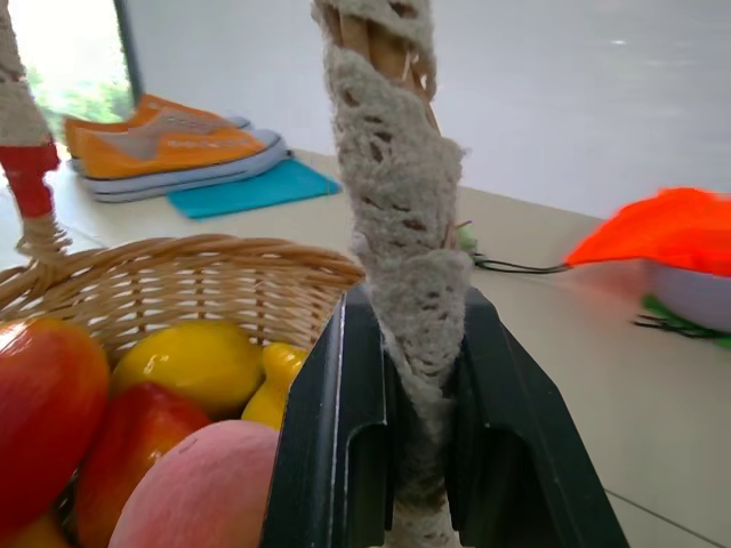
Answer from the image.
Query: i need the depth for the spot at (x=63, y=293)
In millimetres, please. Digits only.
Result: 218
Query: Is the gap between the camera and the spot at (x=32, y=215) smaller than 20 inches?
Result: yes
